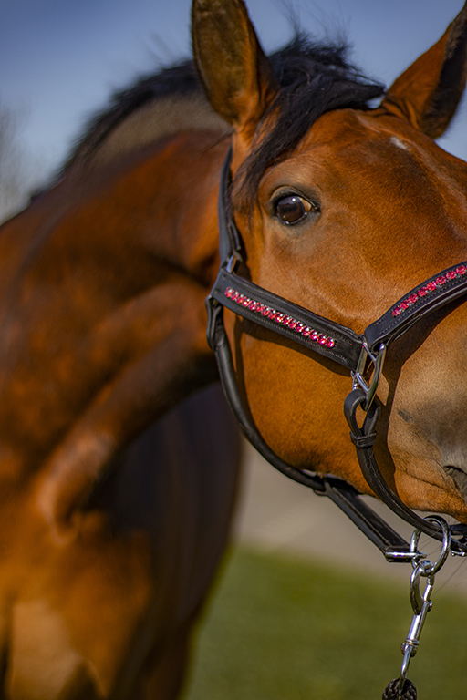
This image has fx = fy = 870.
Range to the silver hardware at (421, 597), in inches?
approximately 32.3in
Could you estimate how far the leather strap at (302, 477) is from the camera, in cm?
approximately 89.2cm
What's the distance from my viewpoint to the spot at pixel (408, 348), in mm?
approximately 774mm
